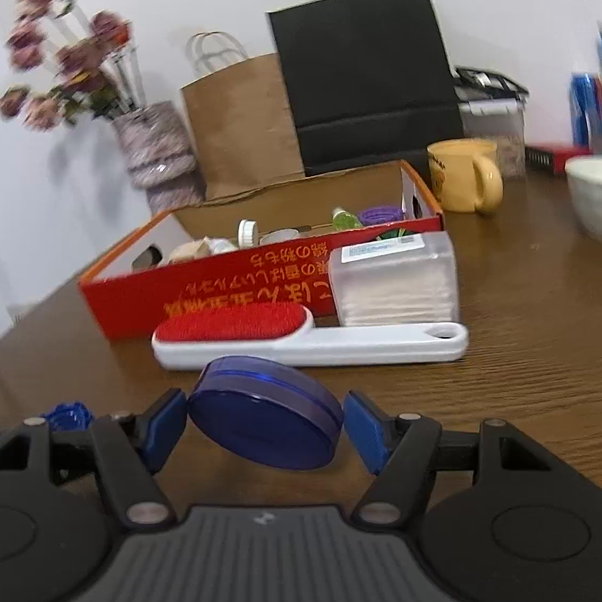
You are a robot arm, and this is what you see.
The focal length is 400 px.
Which of the yellow mug and the purple round lid near column 269, row 413 is the camera farther from? yellow mug
Report the depth value at the black bag. Answer in centimetres. Round it. Leave out the unit. 49
I'd like to know the width of the purple round lid near column 269, row 413. Answer in centimetres. Round it. Leave out the unit. 5
Please determine how far apart the black bag near column 366, row 70 and the purple round lid near column 269, row 413 are. Answer in centimetres. Round it. Leave out the unit. 54
